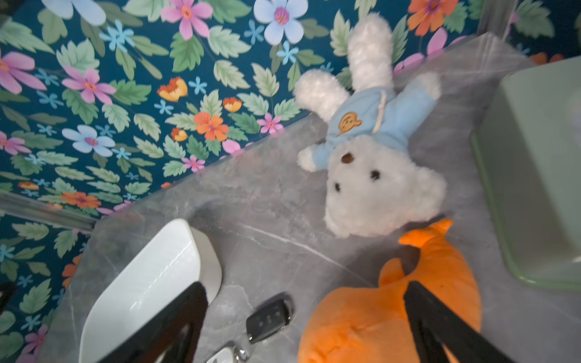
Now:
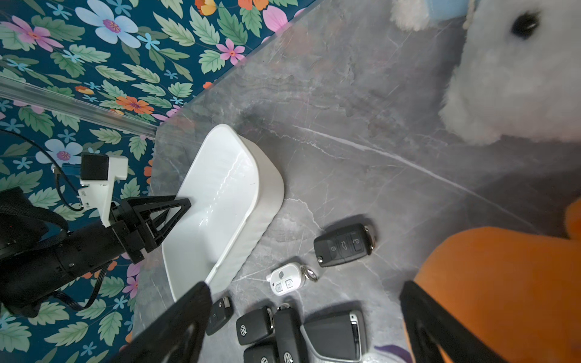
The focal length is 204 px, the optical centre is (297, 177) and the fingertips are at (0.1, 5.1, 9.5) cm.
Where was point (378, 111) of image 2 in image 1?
[294, 215]
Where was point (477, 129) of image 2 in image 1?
[339, 230]
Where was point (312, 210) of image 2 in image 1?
[247, 294]
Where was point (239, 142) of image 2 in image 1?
[190, 235]
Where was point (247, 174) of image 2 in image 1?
[189, 264]
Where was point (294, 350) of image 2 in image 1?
out of view
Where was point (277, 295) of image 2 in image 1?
out of view
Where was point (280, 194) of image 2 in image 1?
[216, 282]
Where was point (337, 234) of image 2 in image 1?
[264, 310]
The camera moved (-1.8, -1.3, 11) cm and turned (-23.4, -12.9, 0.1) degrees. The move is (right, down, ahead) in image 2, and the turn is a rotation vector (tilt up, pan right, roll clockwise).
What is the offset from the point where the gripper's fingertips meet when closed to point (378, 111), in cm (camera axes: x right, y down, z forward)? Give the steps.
Match in image 1: (294, 215)
Lens distortion: small
Without the rotation = (294, 215) rotated by (23.4, 12.9, -0.1) degrees = (341, 130)
Parallax in x = 341 - 378 = -37 px
Pixels from centre = 341 - 297 = 44 px
Depth = (focal length * move right - pixels from centre * move ahead) / parallax = (204 * (-1.8) - 44 * 11) / (-37) = (-367.2 - 484) / (-37) = -851.2 / (-37) = 23.0 cm
Right of the camera ≈ 9.1 cm
Down from the camera ≈ -6.9 cm
From the fingertips = (right, down, depth) - fingertips = (9.1, -6.9, 23.0) - (0.1, 5.1, 9.5) = (9.0, -12.0, 13.5) cm
If I closed now, would that point be between the fingertips? no
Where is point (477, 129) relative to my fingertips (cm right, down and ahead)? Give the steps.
Match in image 1: (339, 230)
Lens distortion: small
Without the rotation = (339, 230) rotated by (23.4, 12.9, -0.1) degrees = (389, 146)
Parallax in x = 389 - 477 = -88 px
Pixels from centre = 389 - 297 = 92 px
Depth = (focal length * move right - pixels from centre * move ahead) / parallax = (204 * (-1.8) - 92 * 11) / (-88) = (-367.2 - 1012) / (-88) = -1379.2 / (-88) = 15.7 cm
Right of the camera ≈ 13.8 cm
Down from the camera ≈ -3.4 cm
From the fingertips = (right, down, depth) - fingertips = (13.8, -3.4, 15.7) - (0.1, 5.1, 9.5) = (13.7, -8.5, 6.2) cm
If I closed now, would that point be between the fingertips? no
